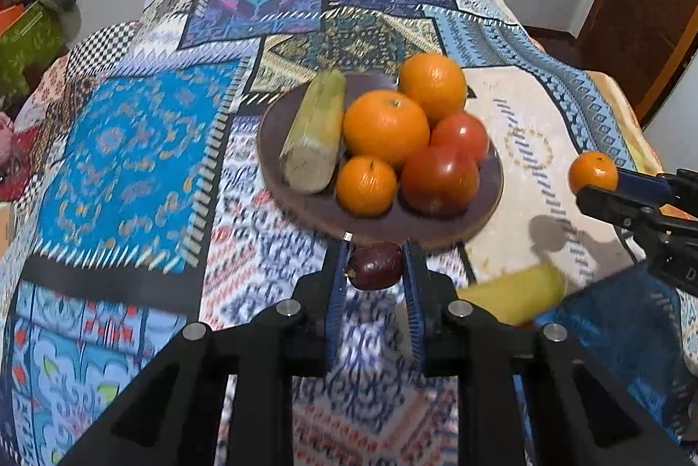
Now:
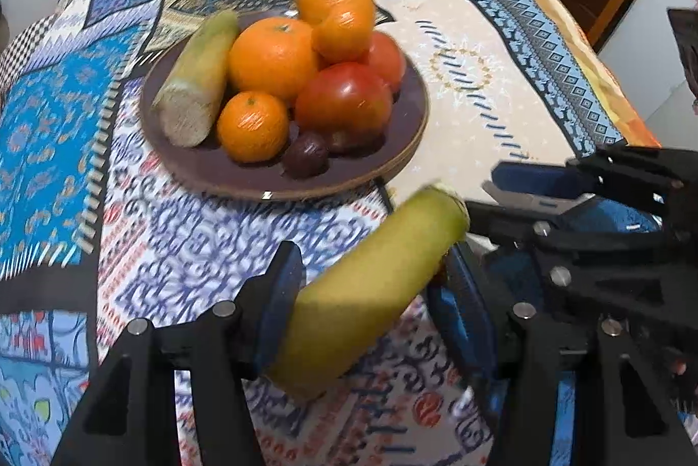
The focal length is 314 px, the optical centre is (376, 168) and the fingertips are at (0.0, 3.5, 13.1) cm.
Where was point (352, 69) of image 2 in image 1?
[455, 150]
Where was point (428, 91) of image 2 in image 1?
[502, 168]
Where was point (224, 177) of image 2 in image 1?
[341, 224]
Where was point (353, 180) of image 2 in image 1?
[442, 238]
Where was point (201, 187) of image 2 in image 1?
[314, 227]
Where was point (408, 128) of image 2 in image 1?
[486, 199]
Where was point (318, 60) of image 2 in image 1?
[424, 136]
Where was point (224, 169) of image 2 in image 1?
[338, 216]
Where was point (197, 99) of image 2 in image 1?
[326, 157]
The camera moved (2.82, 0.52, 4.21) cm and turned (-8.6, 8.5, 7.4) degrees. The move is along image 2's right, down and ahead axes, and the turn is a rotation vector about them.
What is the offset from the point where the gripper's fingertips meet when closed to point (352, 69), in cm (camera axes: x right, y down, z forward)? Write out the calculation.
Same point in image 1: (455, 150)
Lens distortion: small
Without the rotation = (455, 150) rotated by (8.6, -8.5, -7.4) degrees = (402, 96)
Shift in x = 402 - 352 = 50 px
Pixels from centre = 402 - 376 = 26 px
Depth = (focal length · move right - pixels from centre · move ahead) / shift = (314 · 2.82 - 26 · 4.21) / 50 = (885.48 - 109.46) / 50 = 776.02 / 50 = 15.5 cm
Right of the camera ≈ -1.2 cm
Down from the camera ≈ -5.1 cm
From the fingertips = (right, down, depth) - fingertips = (-1.2, -5.1, 15.5) - (0.0, 3.5, 13.1) = (-1.2, -8.6, 2.4) cm
If I closed now, would that point be between the fingertips? no
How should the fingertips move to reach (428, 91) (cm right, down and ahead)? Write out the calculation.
Same point in image 1: (502, 168)
Lens distortion: too large to triangulate
Estimated depth ≈ 22.9 cm
Right of the camera ≈ 3.9 cm
Down from the camera ≈ -5.8 cm
From the fingertips = (right, down, depth) - fingertips = (3.9, -5.8, 22.9) - (0.0, 3.5, 13.1) = (3.9, -9.3, 9.8) cm
If I closed now, would that point be between the fingertips? no
